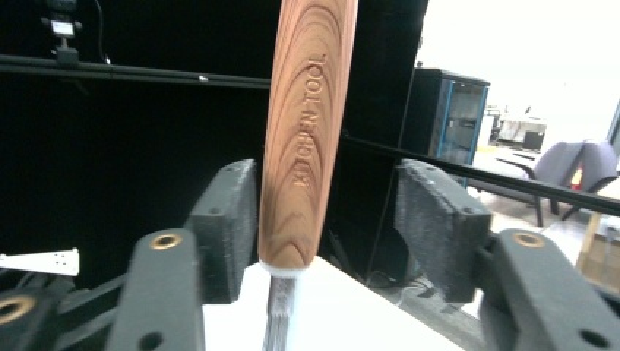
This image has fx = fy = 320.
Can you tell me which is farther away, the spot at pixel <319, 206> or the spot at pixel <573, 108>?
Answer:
spot at pixel <573, 108>
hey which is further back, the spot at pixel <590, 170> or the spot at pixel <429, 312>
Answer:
spot at pixel <590, 170>
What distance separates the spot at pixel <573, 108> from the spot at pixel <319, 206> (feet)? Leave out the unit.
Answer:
17.0
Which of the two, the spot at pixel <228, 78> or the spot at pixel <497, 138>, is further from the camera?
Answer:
spot at pixel <497, 138>
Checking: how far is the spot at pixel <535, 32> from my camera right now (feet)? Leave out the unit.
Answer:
12.9
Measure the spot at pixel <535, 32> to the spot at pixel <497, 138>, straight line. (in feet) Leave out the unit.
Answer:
4.7
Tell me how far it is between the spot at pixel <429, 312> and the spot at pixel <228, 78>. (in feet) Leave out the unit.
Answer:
4.6
